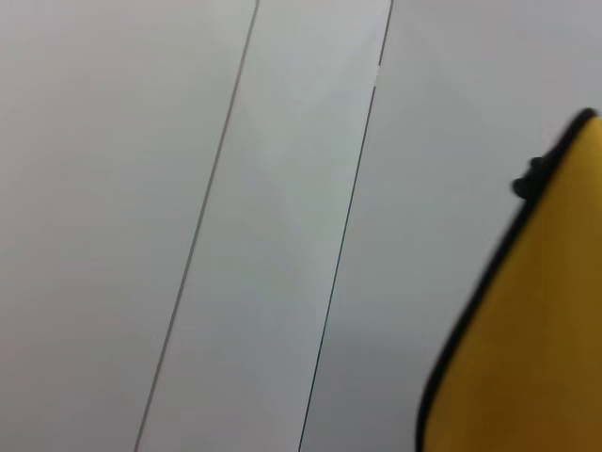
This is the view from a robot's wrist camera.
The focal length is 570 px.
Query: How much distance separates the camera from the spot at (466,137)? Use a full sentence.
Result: The estimated depth of the spot at (466,137) from the camera is 921 mm.
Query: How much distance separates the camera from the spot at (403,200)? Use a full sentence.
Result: The estimated depth of the spot at (403,200) from the camera is 924 mm.
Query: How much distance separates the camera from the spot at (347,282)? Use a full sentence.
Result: The estimated depth of the spot at (347,282) from the camera is 914 mm.
